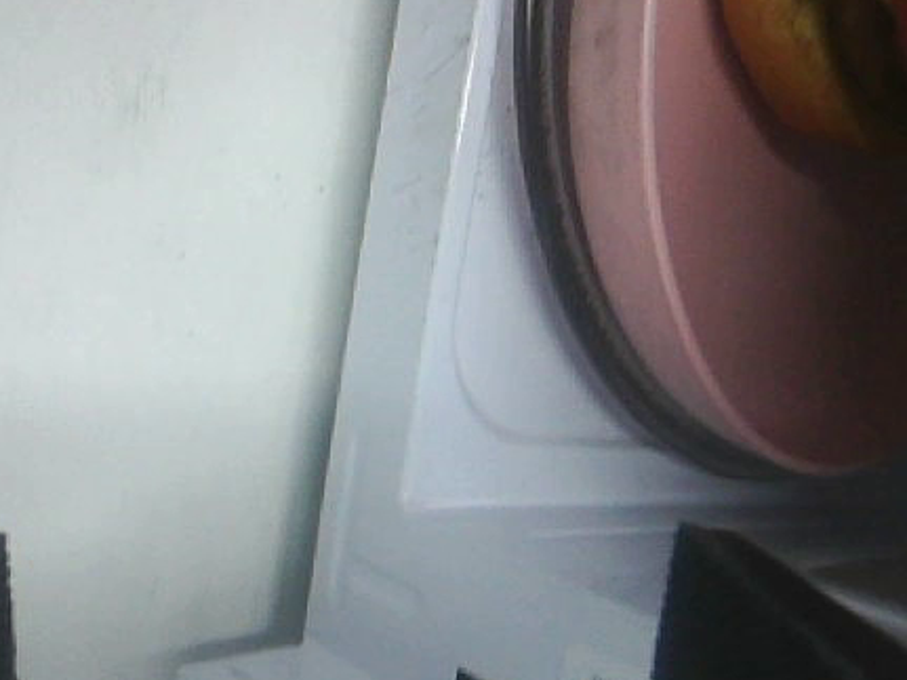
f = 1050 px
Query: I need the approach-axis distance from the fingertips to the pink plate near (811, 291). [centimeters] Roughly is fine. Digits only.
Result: 17
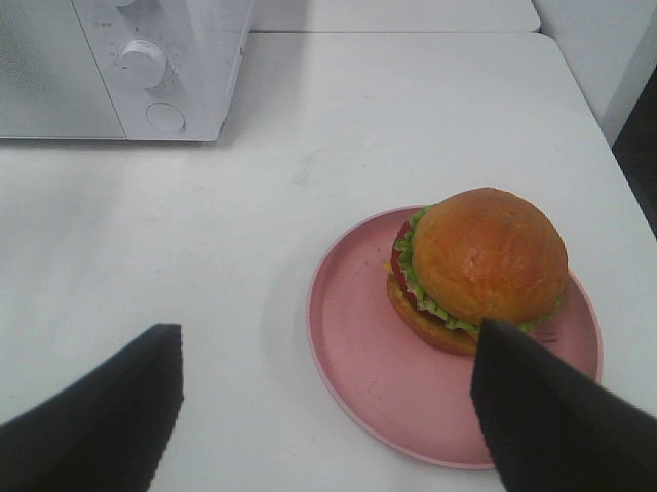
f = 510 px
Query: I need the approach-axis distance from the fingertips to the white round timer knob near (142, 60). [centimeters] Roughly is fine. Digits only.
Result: 36
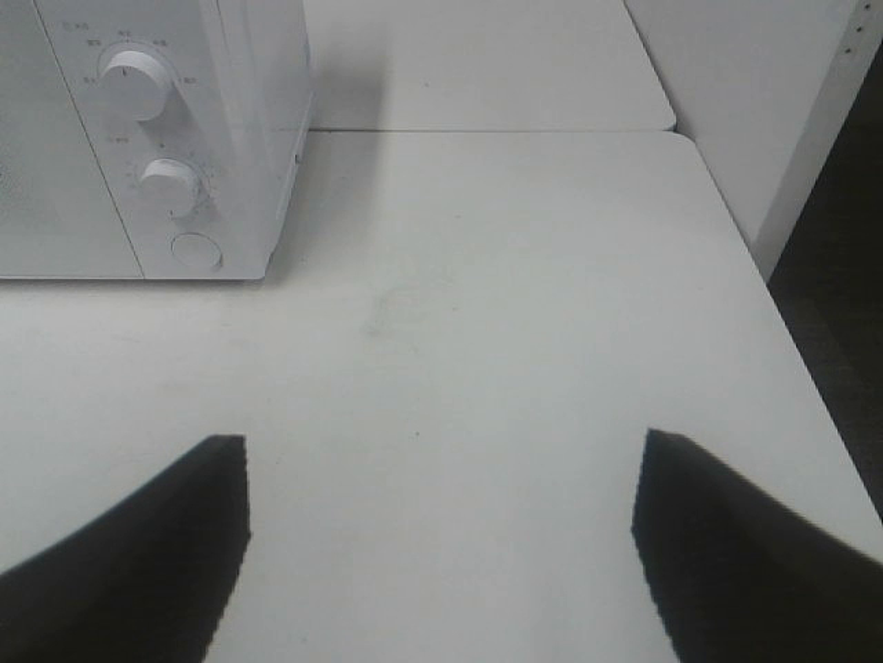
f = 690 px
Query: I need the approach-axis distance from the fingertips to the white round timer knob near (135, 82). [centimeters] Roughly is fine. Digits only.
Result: 33
